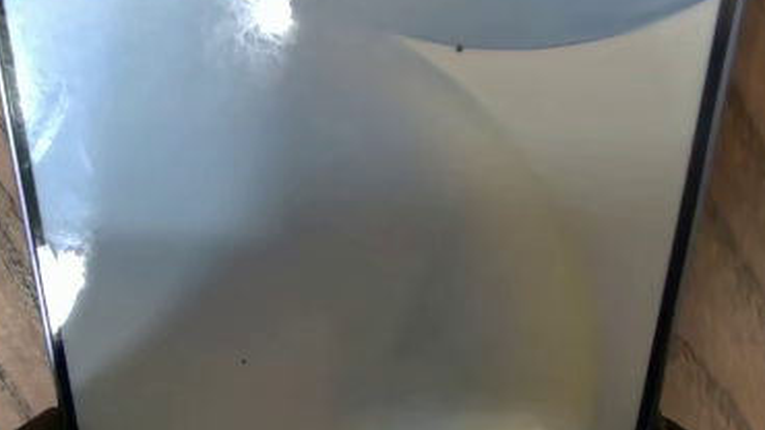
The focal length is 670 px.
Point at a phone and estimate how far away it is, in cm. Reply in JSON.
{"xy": [362, 44], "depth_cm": 6.7}
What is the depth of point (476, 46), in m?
0.067
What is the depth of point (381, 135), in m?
0.070
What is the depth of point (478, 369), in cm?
7.9
